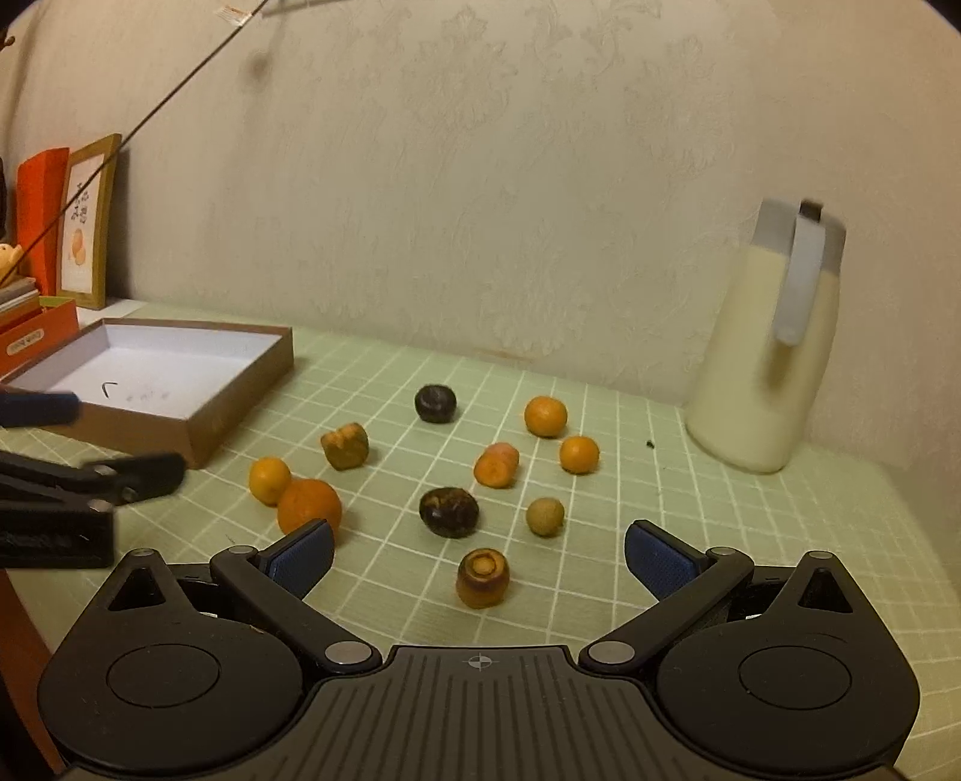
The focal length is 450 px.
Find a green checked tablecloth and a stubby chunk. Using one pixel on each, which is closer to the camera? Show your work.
Green checked tablecloth: pixel (660, 480), depth ~ 38.2 cm
Stubby chunk: pixel (483, 578), depth ~ 23.7 cm
Comparison: 23.7 < 38.2
Closer to the camera: stubby chunk
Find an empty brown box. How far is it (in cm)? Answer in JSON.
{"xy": [239, 396], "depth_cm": 37.2}
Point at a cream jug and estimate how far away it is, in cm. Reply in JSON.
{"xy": [763, 373], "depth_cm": 36.1}
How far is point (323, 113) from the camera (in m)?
0.482
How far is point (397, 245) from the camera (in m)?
0.548
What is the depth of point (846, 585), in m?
0.063
